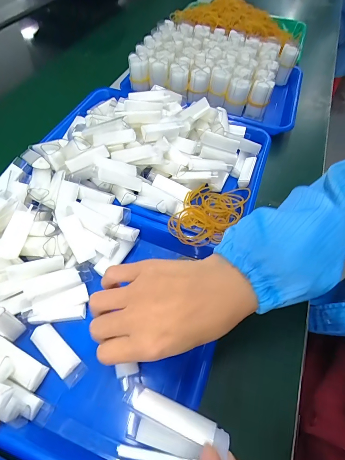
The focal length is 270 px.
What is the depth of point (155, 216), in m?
0.368
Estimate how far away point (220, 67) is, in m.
0.499
